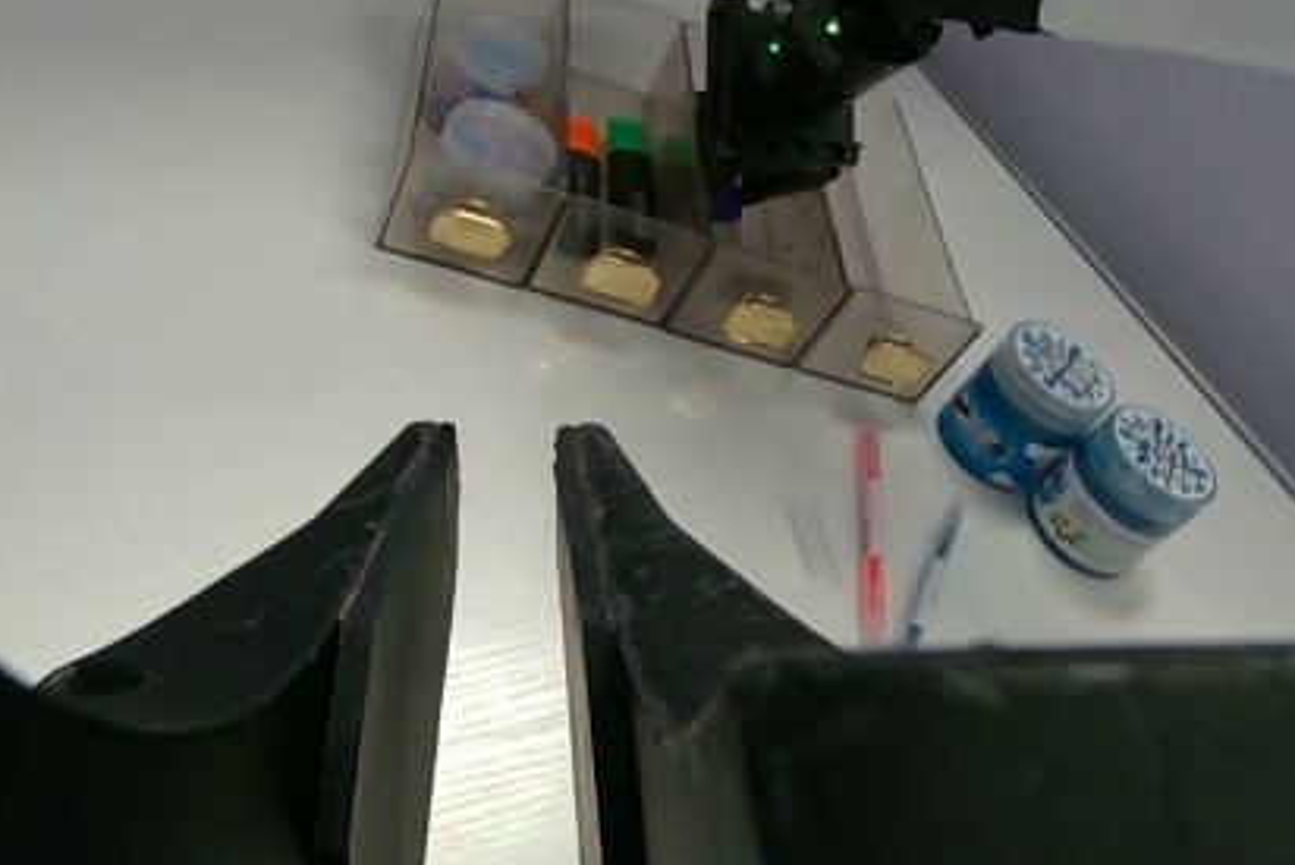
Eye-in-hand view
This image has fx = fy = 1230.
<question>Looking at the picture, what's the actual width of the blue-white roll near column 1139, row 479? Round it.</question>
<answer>I'd estimate 0.06 m.</answer>
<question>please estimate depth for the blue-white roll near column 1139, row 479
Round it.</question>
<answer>It's roughly 0.60 m from the lens.</answer>
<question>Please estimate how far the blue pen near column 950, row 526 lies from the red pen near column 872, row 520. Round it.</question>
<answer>Best guess: 0.05 m.</answer>
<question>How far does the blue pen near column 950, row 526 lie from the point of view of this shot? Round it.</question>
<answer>The blue pen near column 950, row 526 sits about 0.62 m away.</answer>
